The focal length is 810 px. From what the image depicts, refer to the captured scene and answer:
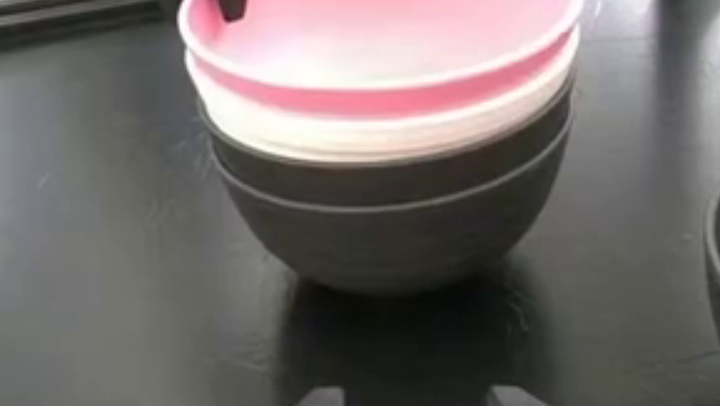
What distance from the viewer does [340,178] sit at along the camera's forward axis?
0.266m

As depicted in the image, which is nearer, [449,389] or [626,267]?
[449,389]

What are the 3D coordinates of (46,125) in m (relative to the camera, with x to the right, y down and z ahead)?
(-0.215, -0.052, 0.557)

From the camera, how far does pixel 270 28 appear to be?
35.7 cm

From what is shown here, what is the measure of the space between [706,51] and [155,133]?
35.4cm

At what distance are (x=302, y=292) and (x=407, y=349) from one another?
0.064 m

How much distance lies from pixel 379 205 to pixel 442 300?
0.326 ft

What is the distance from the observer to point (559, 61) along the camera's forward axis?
0.911 feet

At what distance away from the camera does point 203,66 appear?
28.1cm

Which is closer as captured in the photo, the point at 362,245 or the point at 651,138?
the point at 362,245

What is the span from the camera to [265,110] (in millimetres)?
266

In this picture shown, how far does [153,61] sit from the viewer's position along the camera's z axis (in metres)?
0.625

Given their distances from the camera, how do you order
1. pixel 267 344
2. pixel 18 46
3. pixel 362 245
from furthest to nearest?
1. pixel 18 46
2. pixel 267 344
3. pixel 362 245

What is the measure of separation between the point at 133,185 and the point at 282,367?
191 millimetres

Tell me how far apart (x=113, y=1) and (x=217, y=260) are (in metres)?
0.412

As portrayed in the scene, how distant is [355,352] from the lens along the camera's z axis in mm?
334

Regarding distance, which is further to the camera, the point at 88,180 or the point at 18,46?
the point at 18,46

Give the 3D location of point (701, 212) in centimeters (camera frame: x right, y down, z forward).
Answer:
(16.1, 0.5, 38.5)

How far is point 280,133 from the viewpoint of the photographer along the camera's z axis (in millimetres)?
266

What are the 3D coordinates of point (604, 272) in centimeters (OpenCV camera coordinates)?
(10.8, 3.2, 35.8)

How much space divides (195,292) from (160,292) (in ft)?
0.059

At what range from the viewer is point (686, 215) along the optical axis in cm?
38.4

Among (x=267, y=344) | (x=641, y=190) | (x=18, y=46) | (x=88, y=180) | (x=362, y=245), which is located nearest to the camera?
(x=362, y=245)
